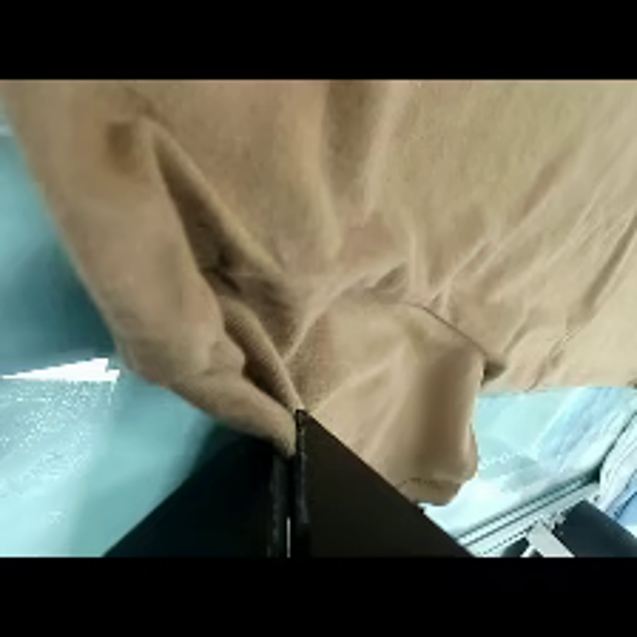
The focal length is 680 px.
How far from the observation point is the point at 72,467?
0.530 feet

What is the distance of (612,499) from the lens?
30.19 inches

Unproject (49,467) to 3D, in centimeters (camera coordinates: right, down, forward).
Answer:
(-5.7, 3.2, 15.7)

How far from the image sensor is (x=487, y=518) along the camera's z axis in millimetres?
496

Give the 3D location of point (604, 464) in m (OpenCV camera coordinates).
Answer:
(0.324, 0.143, 0.720)

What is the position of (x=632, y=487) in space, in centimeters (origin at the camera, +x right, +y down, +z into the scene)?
(38.0, 17.9, 77.3)

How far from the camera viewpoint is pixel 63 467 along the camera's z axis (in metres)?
0.160

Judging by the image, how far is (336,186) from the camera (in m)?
0.165

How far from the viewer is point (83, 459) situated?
0.533 feet

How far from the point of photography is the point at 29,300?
0.423 feet

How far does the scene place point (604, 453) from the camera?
68.9 centimetres

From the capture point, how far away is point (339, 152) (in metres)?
0.160
